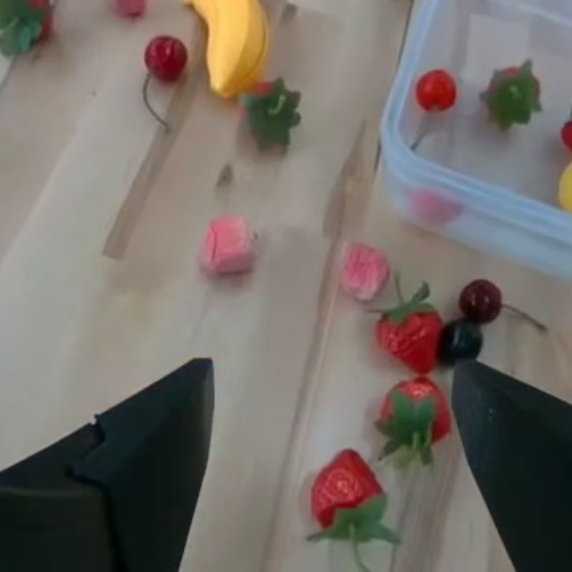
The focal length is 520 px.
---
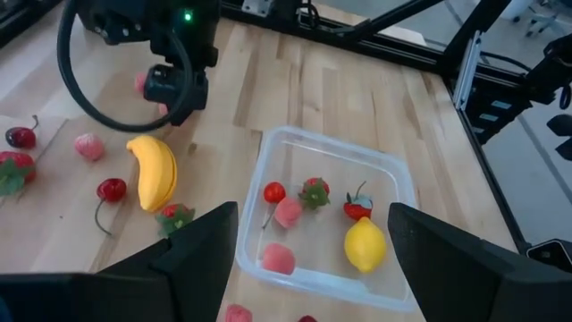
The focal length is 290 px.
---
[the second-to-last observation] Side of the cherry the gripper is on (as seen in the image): left
